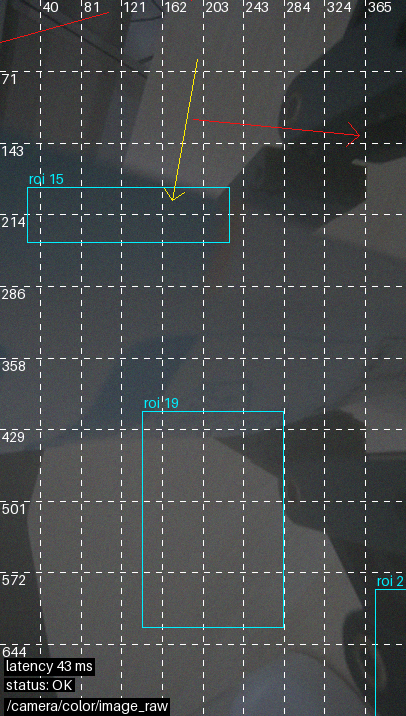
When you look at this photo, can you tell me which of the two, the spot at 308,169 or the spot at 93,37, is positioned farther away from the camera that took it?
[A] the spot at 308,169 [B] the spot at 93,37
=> [B]
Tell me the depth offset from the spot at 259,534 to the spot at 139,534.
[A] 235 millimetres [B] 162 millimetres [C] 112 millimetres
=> [C]
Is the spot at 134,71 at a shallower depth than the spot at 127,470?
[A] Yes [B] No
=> [B]
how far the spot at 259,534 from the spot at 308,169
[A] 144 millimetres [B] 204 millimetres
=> [B]
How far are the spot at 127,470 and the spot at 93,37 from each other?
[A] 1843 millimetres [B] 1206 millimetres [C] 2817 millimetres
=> [B]
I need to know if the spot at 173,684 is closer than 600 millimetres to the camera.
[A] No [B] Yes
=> [B]
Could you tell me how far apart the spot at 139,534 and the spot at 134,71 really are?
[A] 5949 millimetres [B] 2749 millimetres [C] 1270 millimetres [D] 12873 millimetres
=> [C]
